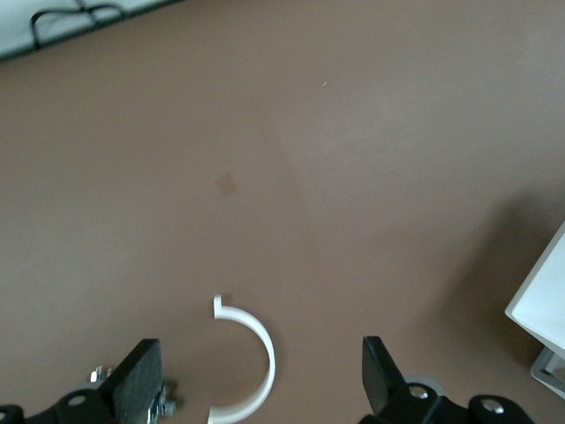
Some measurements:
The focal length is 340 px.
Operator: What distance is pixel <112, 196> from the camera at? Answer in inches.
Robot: Roughly 19.5 in.
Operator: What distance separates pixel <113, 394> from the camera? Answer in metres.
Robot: Roughly 0.113 m.
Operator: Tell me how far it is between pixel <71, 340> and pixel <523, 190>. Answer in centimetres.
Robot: Roughly 72.9 cm.
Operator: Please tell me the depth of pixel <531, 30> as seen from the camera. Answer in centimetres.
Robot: Roughly 54.9 cm.
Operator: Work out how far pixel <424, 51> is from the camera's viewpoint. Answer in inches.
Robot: Roughly 21.1 in.
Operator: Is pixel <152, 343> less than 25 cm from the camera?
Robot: Yes.
